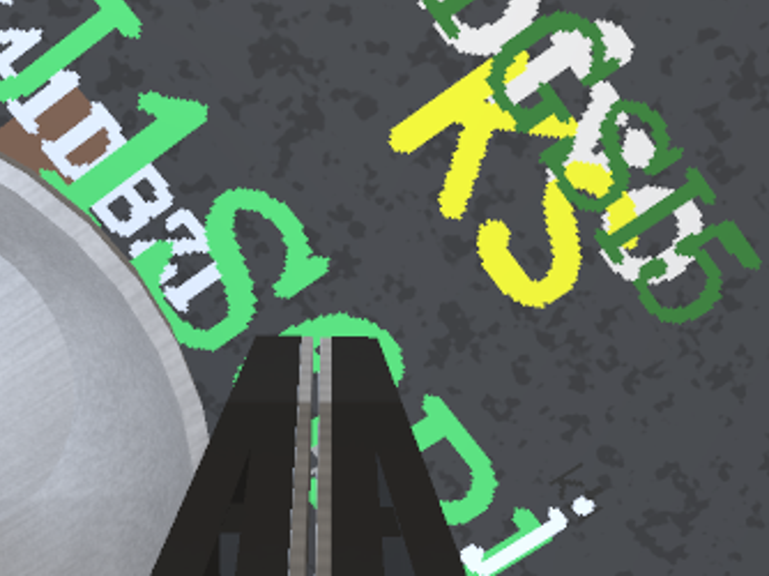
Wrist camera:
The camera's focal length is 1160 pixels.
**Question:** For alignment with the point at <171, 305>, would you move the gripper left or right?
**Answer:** Confirmed: left.

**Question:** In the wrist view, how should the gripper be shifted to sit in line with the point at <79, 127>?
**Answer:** Needs 4.0 cm to the left and 0.3 cm up to point at the point at <79, 127>.

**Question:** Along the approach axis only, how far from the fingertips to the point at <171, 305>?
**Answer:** 8.1 cm forward.

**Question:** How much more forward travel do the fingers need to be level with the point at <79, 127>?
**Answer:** I'd say 8.2 cm.

